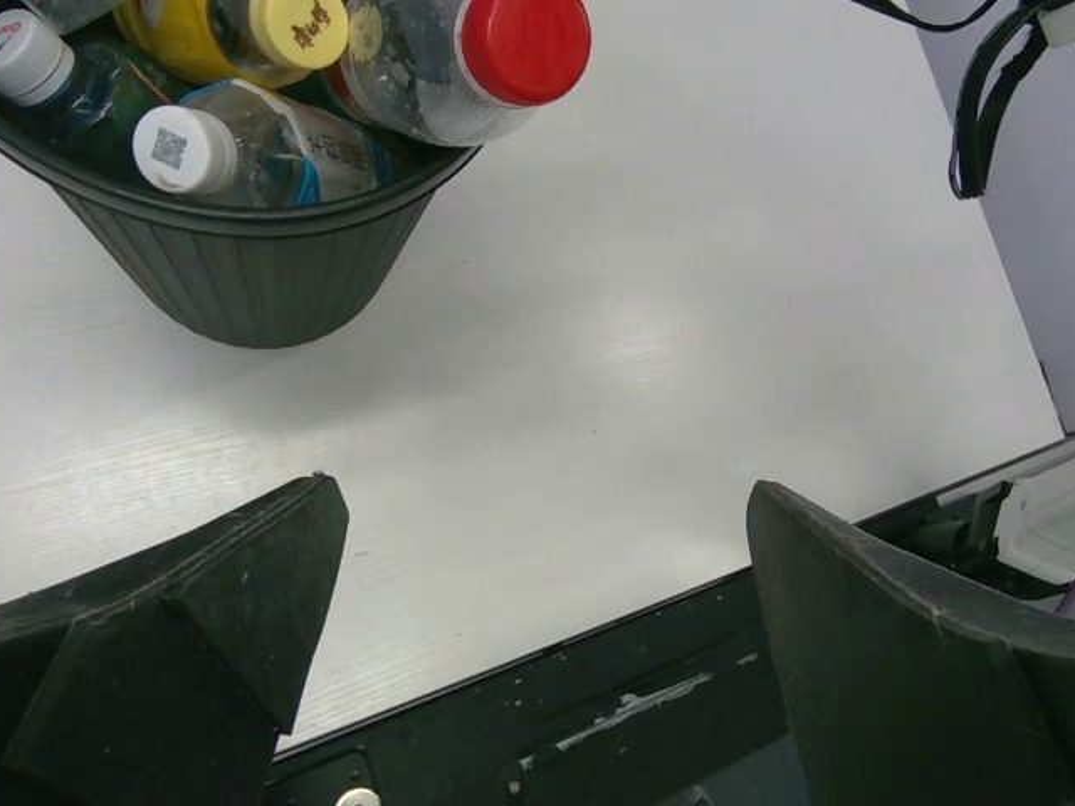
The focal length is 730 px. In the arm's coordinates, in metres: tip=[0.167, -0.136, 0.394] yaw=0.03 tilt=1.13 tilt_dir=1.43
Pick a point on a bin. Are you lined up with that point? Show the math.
Bin: at (261, 276)
Going straight down, the gripper lands at: (374, 541)
Offset right in the picture ≈ -0.076 m
Offset up in the picture ≈ 0.117 m
Picture right, in the arm's axes = (cos(yaw), sin(yaw)) = (cos(0.03), sin(0.03)) = (1.000, 0.030)
Picture up, in the arm's axes = (-sin(yaw), cos(yaw)) = (-0.030, 1.000)
Move = offset right · picture right + offset up · picture up = -0.076 · (1.000, 0.030) + 0.117 · (-0.030, 1.000) = (-0.080, 0.115) m
Target = tip + move = (0.167, -0.136) + (-0.080, 0.115) = (0.087, -0.021) m
Length of the move = √((-0.080)² + 0.115²) = 0.140 m
Lined up (within 0.02 m)? 0.140 ≥ 0.02, so no
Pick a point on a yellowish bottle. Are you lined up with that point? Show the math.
Yellowish bottle: at (256, 41)
Going straight down, the gripper lands at: (374, 541)
Offset right in the picture ≈ -0.076 m
Offset up in the picture ≈ 0.165 m
Picture right, in the arm's axes = (cos(yaw), sin(yaw)) = (cos(0.03), sin(0.03)) = (1.000, 0.030)
Picture up, in the arm's axes = (-sin(yaw), cos(yaw)) = (-0.030, 1.000)
Move = offset right · picture right + offset up · picture up = -0.076 · (1.000, 0.030) + 0.165 · (-0.030, 1.000) = (-0.081, 0.163) m
Target = tip + move = (0.167, -0.136) + (-0.081, 0.163) = (0.086, 0.027) m
Length of the move = √((-0.081)² + 0.163²) = 0.182 m
Lined up (within 0.02 m)? 0.182 ≥ 0.02, so no
